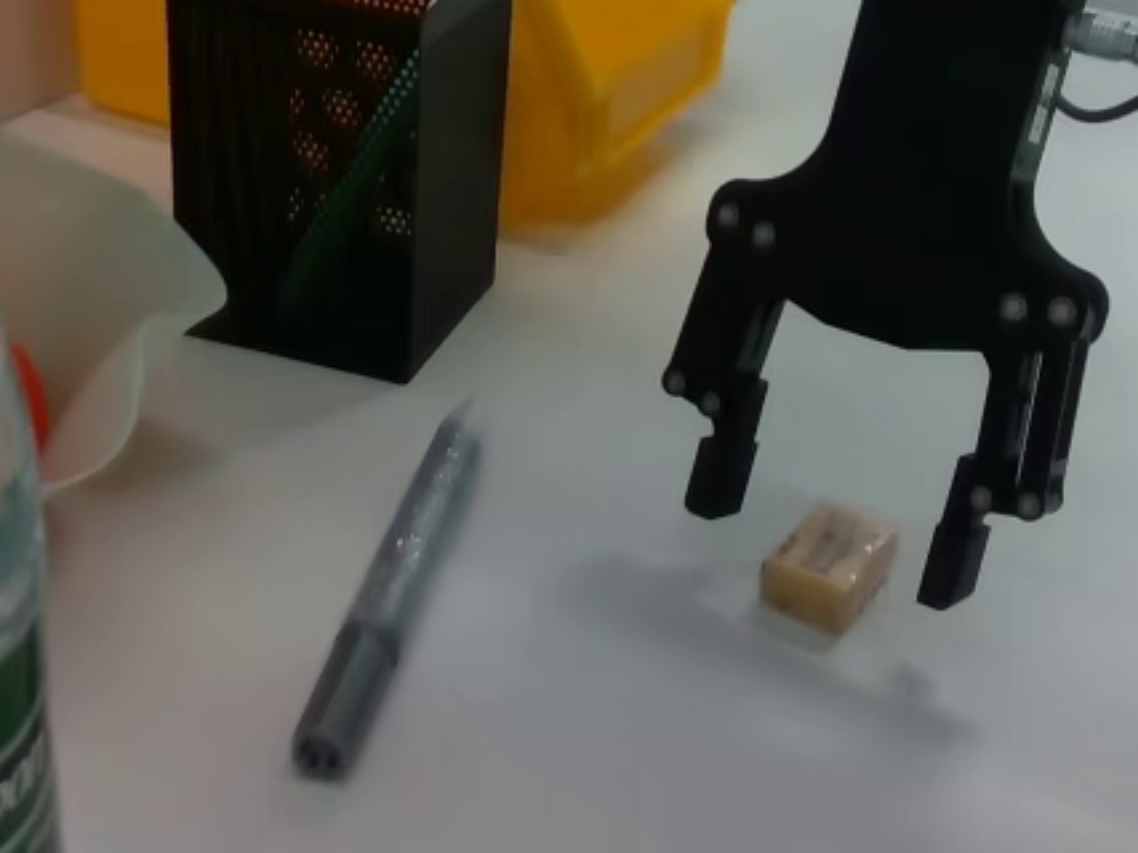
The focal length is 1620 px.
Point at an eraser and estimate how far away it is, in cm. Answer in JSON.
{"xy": [827, 563], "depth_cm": 38.1}
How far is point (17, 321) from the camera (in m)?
0.422
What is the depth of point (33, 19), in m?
0.591
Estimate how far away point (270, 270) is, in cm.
45.1
